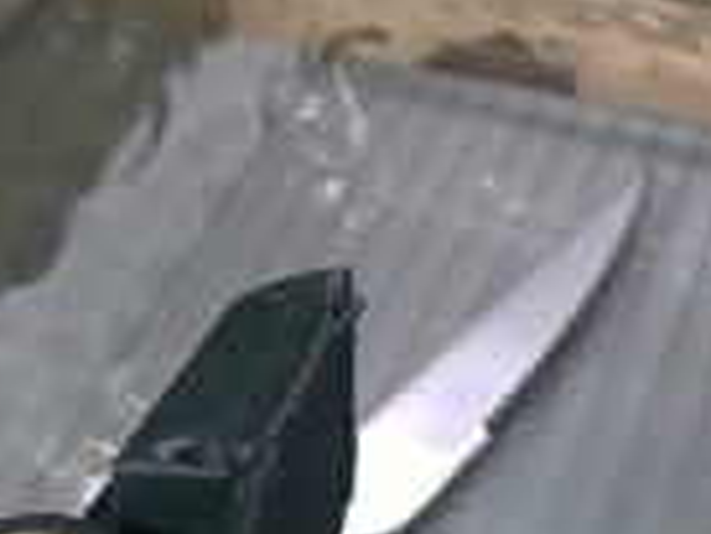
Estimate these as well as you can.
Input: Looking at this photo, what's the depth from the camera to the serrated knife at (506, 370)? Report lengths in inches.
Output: 8.7 in
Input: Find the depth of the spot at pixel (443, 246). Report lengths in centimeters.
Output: 25.0 cm
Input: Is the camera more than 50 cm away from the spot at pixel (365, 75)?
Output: no
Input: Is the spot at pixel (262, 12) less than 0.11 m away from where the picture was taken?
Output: no
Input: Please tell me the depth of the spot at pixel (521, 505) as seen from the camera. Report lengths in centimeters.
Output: 20.8 cm
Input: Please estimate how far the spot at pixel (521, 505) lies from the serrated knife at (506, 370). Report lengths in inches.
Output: 1.1 in
